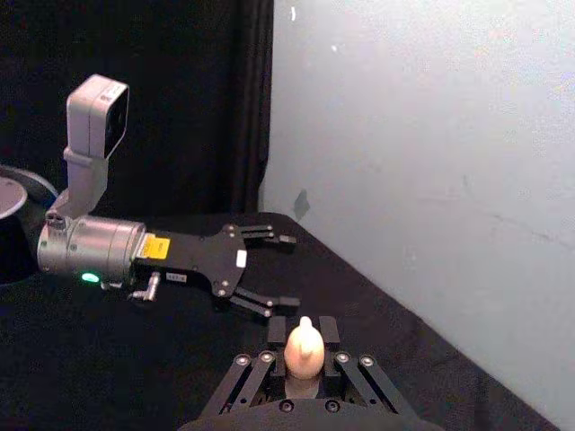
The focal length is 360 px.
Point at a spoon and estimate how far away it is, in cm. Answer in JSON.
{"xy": [304, 350], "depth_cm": 13.3}
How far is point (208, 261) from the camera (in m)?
0.317
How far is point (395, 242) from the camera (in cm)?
54.8
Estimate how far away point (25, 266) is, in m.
0.299
